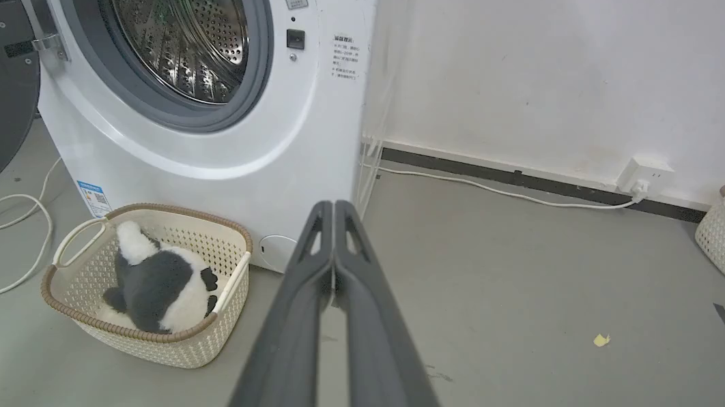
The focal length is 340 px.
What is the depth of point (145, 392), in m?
0.525
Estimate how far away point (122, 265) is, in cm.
59.9
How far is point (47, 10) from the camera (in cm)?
49.2
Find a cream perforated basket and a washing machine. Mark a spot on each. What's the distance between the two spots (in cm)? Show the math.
Cream perforated basket: at (79, 277), depth ≈ 57.0 cm
Washing machine: at (204, 60), depth ≈ 54.2 cm
Difference in the image plane ≈ 42.8 cm
Depth difference = 57.0 - 54.2 = 2.8 cm
Straight-line distance = sqrt(difference in the image plane^2 + depth difference^2) = sqrt(42.8^2 + 2.8^2) = 42.9 cm
